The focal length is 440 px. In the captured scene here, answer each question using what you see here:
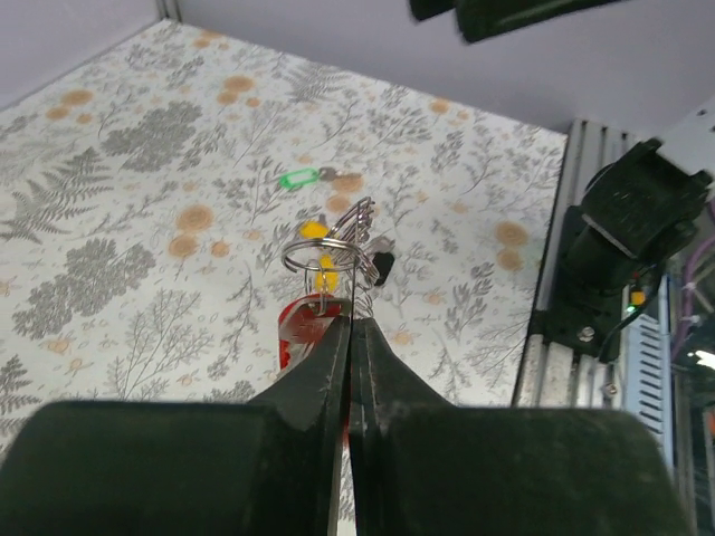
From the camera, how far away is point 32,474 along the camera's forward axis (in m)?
0.030

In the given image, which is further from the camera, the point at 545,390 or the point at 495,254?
the point at 495,254

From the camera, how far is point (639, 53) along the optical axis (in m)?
0.574

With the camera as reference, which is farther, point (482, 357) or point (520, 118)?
point (520, 118)

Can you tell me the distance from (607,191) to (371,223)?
0.753 ft

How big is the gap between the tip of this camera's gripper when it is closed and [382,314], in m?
0.274

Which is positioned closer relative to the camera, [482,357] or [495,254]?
[482,357]

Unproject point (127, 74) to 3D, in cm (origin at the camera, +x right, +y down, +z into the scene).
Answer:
(-34.7, -29.8, 64.1)

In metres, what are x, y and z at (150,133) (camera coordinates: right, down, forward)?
(-0.273, -0.183, 0.561)

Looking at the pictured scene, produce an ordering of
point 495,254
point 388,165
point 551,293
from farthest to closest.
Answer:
point 388,165
point 495,254
point 551,293

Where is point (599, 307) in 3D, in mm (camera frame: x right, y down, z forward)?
(237, 33, 428)

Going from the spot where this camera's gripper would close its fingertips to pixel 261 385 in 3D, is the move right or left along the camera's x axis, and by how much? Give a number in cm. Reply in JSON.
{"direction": "left", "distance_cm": 8.0}

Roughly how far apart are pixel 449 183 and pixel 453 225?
0.238 feet

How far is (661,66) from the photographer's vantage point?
22.73 inches

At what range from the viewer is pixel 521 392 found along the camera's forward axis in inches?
15.08

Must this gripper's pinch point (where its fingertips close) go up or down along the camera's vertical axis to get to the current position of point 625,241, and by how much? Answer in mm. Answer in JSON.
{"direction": "up", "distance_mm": 46}

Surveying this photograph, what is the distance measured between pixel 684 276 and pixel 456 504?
0.568 meters

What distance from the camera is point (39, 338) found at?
0.378 meters

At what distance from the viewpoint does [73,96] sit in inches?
23.52

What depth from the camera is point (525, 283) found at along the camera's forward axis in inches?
18.09

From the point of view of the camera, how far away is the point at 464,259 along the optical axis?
0.471 meters

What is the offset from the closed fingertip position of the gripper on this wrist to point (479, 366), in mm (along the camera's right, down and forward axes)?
(113, 66, 246)

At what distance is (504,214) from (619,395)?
232 millimetres

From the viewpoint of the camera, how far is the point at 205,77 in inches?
25.64

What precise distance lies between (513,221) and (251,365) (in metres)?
0.339

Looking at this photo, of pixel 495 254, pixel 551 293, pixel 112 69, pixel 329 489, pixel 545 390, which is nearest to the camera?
pixel 329 489
